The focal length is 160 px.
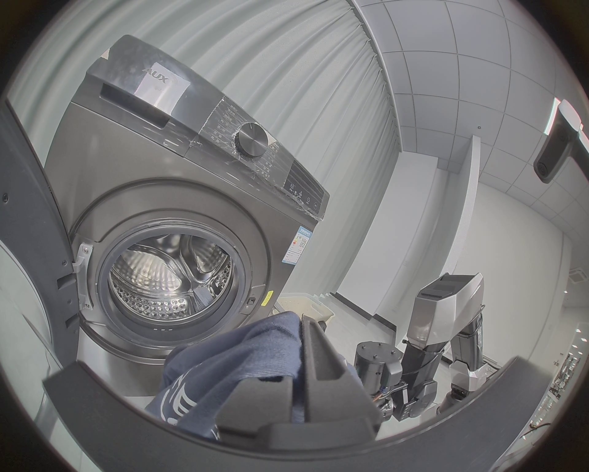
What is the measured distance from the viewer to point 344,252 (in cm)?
209.3

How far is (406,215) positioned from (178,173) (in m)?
2.835

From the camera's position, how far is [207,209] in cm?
26.1

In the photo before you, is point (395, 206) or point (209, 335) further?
point (395, 206)

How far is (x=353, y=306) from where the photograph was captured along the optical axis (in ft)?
7.586

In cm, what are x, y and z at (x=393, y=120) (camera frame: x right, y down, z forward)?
(155.3, -179.7, 188.9)

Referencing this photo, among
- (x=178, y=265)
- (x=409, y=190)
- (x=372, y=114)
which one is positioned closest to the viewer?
(x=178, y=265)

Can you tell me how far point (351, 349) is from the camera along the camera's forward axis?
3.883ft

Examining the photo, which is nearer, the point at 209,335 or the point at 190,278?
the point at 209,335

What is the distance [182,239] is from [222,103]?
460mm

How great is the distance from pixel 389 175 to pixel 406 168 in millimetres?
389

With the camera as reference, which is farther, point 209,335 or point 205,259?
point 205,259

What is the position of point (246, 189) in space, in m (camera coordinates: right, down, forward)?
(-0.089, -0.086, 0.284)

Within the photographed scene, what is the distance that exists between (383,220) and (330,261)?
124.8cm

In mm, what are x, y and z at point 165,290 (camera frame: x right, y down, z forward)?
(-467, 198, 464)

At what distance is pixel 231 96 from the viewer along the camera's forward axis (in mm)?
588

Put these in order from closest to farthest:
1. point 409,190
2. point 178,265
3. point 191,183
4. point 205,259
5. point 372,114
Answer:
point 191,183, point 178,265, point 205,259, point 372,114, point 409,190

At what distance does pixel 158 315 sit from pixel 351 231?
2050mm

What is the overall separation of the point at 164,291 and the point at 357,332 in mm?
1861

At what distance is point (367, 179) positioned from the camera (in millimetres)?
1826

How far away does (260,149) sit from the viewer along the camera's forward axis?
0.256 meters

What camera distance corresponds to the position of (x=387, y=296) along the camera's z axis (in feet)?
7.241

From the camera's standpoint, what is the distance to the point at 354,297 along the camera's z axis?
234.3 centimetres
